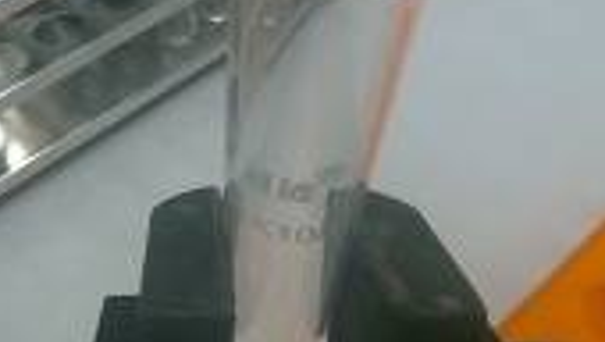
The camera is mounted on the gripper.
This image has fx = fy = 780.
[request] How much distance separates the camera from the spot at pixel column 158, row 176?
[reply] The spot at pixel column 158, row 176 sits about 27.5 cm away.
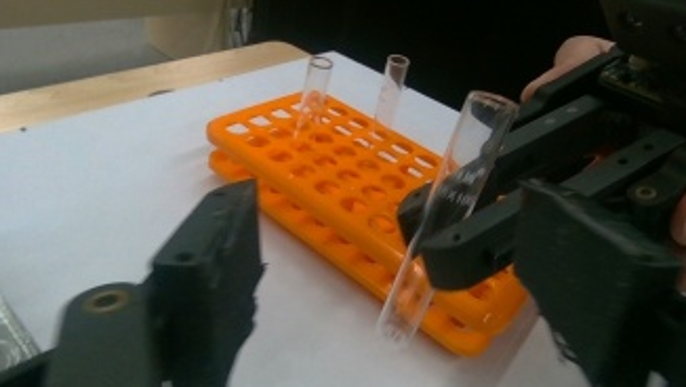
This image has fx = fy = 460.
[request] How much distance separates the camera from the spot at pixel column 647, row 343?
[reply] The spot at pixel column 647, row 343 sits about 7.4 cm away.
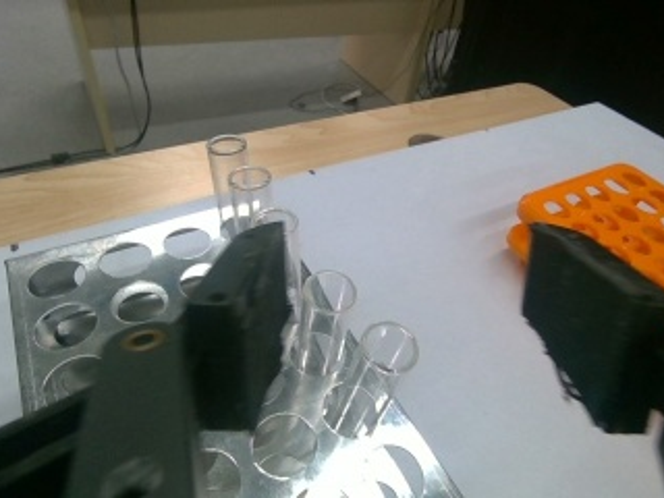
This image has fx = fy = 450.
[request] How much distance separates the camera from the metal test-tube rack at column 54, row 301?
[reply] The metal test-tube rack at column 54, row 301 sits about 16.2 cm away.
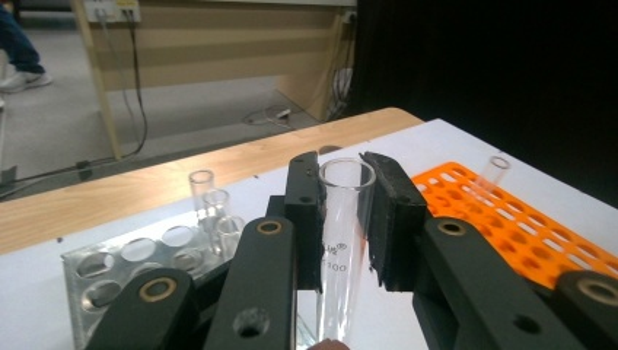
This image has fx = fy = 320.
[request] How much distance separates the camera from the spot at pixel column 172, row 196?
[reply] The spot at pixel column 172, row 196 sits about 37.2 cm away.
